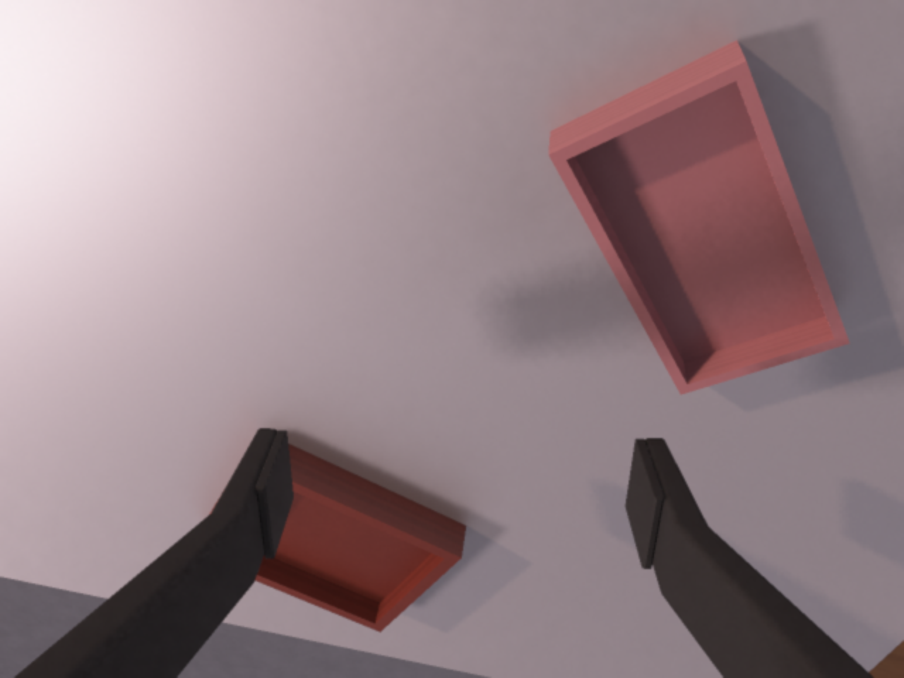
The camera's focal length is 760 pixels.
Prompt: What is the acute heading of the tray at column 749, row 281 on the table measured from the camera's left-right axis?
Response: about 59 degrees

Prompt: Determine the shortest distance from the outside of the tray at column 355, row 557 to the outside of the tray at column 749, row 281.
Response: about 3 in

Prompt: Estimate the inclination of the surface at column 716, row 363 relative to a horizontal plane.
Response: about 90 degrees

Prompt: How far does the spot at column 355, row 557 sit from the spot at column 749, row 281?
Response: about 6 in

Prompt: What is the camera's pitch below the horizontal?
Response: about 50 degrees

